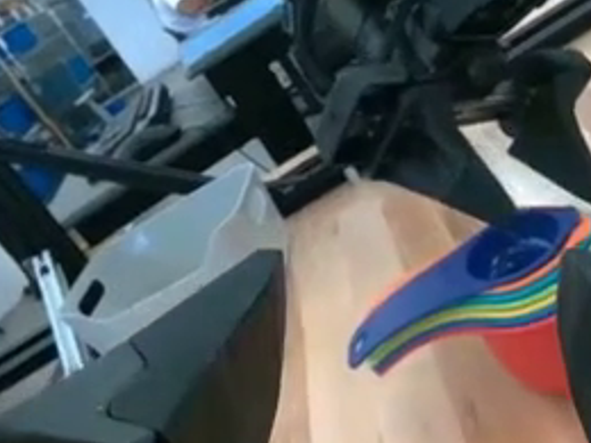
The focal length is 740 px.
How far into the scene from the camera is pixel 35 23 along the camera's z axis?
510.2cm

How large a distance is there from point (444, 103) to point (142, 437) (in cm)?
31.9

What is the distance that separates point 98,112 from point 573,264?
550.9 cm

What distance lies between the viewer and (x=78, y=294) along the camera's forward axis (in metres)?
0.713

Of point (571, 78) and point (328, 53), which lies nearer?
point (571, 78)

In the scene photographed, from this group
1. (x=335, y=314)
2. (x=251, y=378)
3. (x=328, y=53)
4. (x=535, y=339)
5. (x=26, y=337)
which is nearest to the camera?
(x=251, y=378)

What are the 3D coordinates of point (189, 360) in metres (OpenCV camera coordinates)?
(-0.010, 0.013, 0.073)

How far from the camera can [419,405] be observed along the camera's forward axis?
1.357ft

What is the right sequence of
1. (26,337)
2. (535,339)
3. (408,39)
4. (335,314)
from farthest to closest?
(26,337) > (335,314) > (408,39) > (535,339)

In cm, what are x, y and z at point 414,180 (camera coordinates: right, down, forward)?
(6.2, -2.1, 37.5)

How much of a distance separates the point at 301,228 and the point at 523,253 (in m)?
0.411

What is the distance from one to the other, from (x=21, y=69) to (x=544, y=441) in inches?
211.30

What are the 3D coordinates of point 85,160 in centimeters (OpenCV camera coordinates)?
(-21.2, -6.4, 76.5)

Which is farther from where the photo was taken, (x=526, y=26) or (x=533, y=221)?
(x=526, y=26)

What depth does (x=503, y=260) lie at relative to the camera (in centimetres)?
34.5

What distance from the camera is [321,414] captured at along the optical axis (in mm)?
462

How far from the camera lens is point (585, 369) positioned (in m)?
0.096

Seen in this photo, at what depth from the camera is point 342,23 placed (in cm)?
42.9

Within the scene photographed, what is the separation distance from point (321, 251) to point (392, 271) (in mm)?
117

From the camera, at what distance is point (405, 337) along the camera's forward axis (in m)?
0.366

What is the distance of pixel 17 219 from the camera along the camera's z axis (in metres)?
0.771

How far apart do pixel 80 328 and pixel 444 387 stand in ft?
1.229

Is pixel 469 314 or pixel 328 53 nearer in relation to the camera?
pixel 469 314
